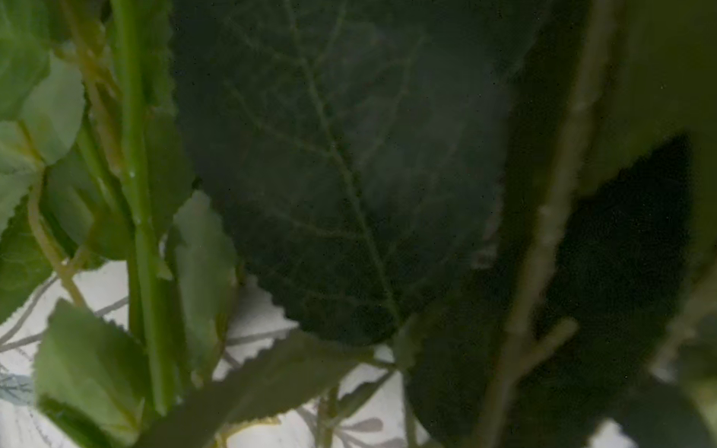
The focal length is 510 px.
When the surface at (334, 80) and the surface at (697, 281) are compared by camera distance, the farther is the surface at (697, 281).
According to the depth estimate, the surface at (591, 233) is 83 millimeters from the camera.
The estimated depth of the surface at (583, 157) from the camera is 84 millimeters.
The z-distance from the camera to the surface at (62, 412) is 85 millimeters.
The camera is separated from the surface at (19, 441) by 125 millimeters.
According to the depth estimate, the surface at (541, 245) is 85 millimeters from the camera.
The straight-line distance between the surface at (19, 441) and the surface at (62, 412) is 63 millimeters.
